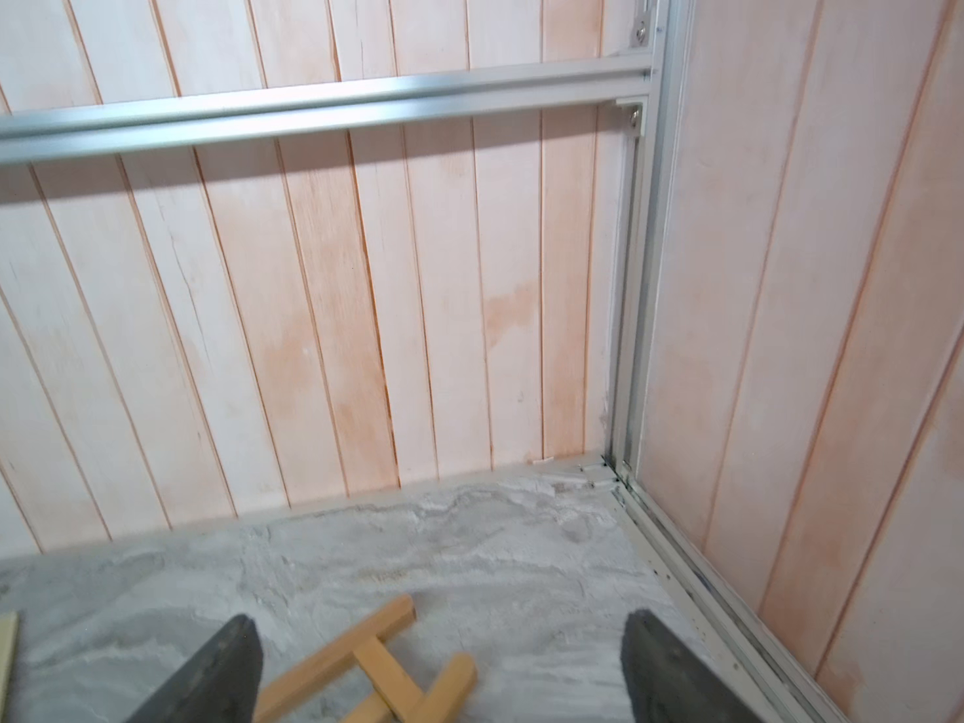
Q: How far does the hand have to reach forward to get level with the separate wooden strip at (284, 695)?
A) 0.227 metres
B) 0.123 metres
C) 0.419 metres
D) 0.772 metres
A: B)
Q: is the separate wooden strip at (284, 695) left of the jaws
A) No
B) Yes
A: B)
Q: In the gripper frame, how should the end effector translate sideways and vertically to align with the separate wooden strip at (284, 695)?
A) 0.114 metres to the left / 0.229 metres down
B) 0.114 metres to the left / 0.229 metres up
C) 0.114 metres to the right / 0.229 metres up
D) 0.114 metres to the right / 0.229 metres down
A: A)
